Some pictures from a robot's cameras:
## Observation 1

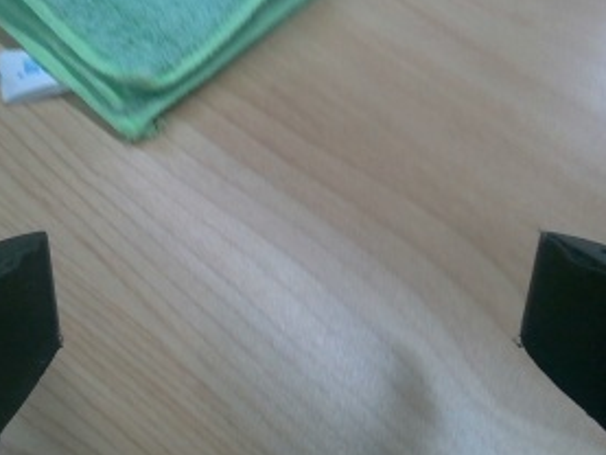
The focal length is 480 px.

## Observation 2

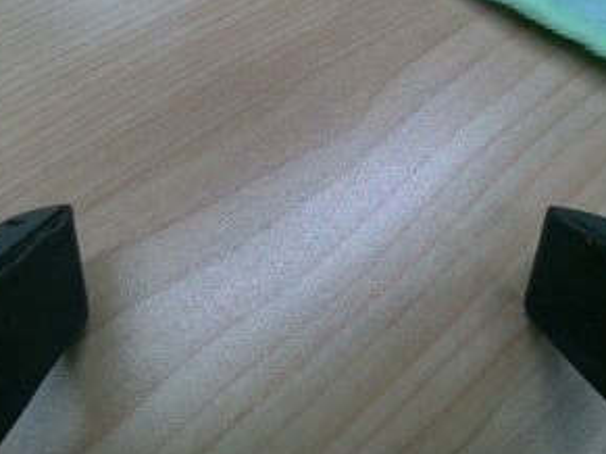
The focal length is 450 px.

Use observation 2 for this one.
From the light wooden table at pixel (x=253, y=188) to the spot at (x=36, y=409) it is 64 millimeters.
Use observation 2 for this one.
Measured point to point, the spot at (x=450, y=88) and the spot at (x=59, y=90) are 103 millimeters apart.
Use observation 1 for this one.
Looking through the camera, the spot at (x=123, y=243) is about 142 millimeters away.
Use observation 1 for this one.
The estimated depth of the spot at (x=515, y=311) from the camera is 145 millimeters.
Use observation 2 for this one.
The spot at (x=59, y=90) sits 114 millimeters from the camera.
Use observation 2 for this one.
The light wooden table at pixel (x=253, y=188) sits 107 millimeters from the camera.
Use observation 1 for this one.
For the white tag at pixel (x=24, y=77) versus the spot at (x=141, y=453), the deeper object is the white tag at pixel (x=24, y=77).
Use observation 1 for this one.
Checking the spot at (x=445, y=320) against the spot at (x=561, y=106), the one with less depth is the spot at (x=445, y=320).
